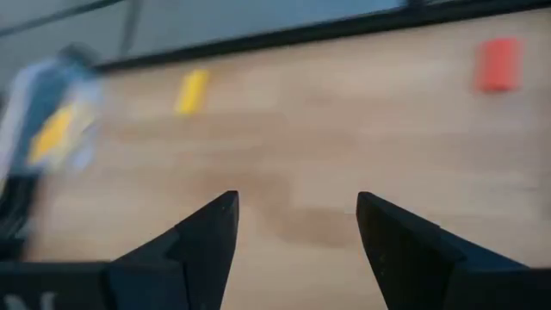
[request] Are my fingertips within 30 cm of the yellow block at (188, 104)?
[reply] Nope
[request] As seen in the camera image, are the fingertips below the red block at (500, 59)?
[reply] Yep.
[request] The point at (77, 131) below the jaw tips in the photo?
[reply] Nope.
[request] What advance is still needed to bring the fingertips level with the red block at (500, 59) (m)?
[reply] Approximately 0.243 m.
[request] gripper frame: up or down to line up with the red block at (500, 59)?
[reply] It's up.
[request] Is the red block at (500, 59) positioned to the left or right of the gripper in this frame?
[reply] Right, as far as I can tell.
